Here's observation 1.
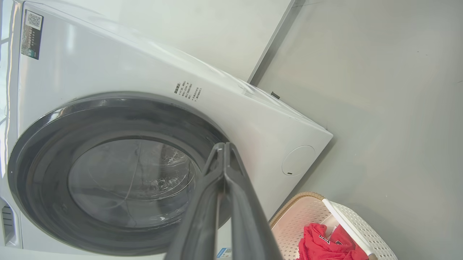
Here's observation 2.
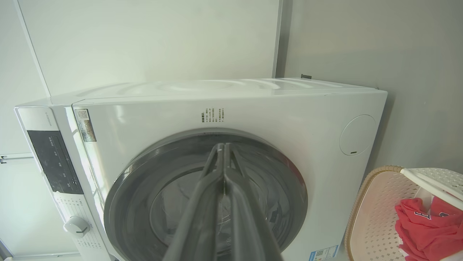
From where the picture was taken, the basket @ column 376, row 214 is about 39.8 cm away.
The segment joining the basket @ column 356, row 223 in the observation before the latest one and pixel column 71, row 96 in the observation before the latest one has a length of 57.9 cm.
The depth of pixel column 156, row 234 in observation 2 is 47.9 cm.
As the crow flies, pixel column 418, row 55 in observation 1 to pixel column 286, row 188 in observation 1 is 48.0 cm.
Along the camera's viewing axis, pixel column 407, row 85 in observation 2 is 39.9 cm out.
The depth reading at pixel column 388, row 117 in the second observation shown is 45.2 cm.
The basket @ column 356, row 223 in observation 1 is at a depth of 33.1 cm.
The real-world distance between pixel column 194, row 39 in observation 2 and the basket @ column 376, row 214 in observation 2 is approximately 92.9 cm.
